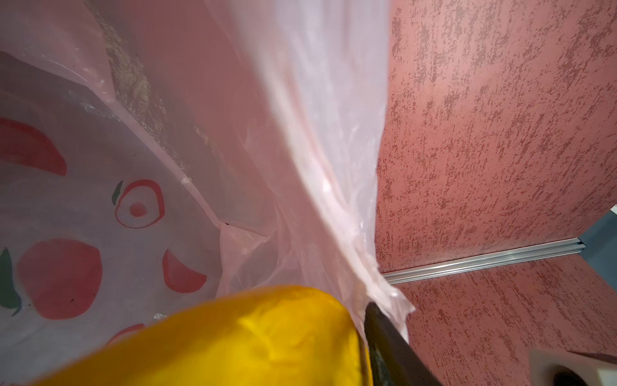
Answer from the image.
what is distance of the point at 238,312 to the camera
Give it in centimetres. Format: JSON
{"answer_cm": 6.3}
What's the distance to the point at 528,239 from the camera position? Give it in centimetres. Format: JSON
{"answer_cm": 71.8}
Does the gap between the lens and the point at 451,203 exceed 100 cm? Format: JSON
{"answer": false}
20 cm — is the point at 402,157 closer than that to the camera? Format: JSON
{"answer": false}
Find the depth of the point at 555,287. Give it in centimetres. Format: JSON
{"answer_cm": 69.5}
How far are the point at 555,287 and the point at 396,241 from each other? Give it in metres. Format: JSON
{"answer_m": 0.533}
